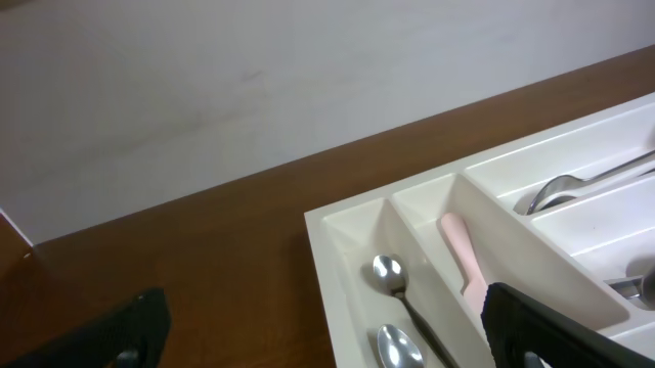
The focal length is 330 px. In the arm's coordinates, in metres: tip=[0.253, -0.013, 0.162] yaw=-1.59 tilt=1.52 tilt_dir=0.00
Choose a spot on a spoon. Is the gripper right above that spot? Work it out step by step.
Spoon: pixel (399, 351)
Where the gripper would land: below the image
Offset right in the image ≈ 0.009 m
Offset up in the image ≈ 0.083 m
Image right, in the arm's axes = (cos(yaw), sin(yaw)) = (cos(-1.59), sin(-1.59)) = (-0.019, -1.000)
Image up, in the arm's axes = (-sin(yaw), cos(yaw)) = (1.000, -0.019)
Move = offset right * image right + offset up * image up = 0.009 * (-0.019, -1.000) + 0.083 * (1.000, -0.019) = (0.083, -0.011) m
New position = tip + move = (0.253, -0.013) + (0.083, -0.011) = (0.336, -0.024) m
Length of the move = sqrt(0.083^2 + (-0.011)^2) = 0.084 m
Lined up (within 0.02 m)? 0.084 >= 0.02, so no
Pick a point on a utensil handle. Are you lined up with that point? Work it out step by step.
Utensil handle: pixel (420, 321)
Where the gripper would land: below the image
Offset right in the image ≈ 0.030 m
Offset up in the image ≈ 0.117 m
Image right, in the arm's axes = (cos(yaw), sin(yaw)) = (cos(-1.59), sin(-1.59)) = (-0.019, -1.000)
Image up, in the arm's axes = (-sin(yaw), cos(yaw)) = (1.000, -0.019)
Move = offset right * image right + offset up * image up = 0.030 * (-0.019, -1.000) + 0.117 * (1.000, -0.019) = (0.116, -0.032) m
New position = tip + move = (0.253, -0.013) + (0.116, -0.032) = (0.369, -0.045) m
Length of the move = sqrt(0.116^2 + (-0.032)^2) = 0.120 m
Lined up (within 0.02 m)? 0.120 >= 0.02, so no
